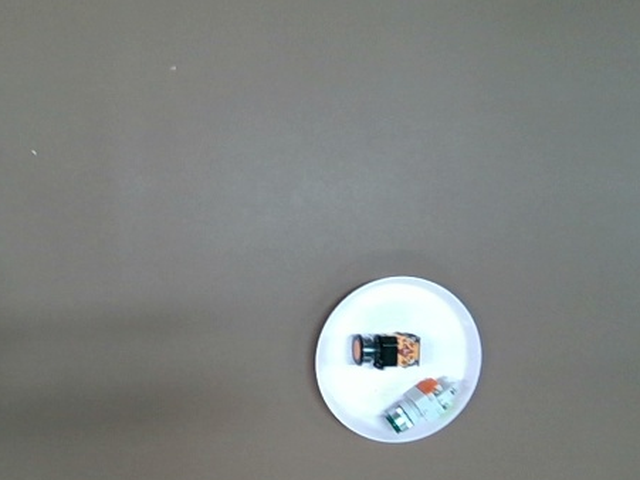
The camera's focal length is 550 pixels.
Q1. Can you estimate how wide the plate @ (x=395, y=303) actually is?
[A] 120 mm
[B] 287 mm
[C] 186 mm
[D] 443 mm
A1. [C] 186 mm

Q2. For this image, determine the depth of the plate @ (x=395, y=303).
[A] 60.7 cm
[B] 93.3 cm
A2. [A] 60.7 cm

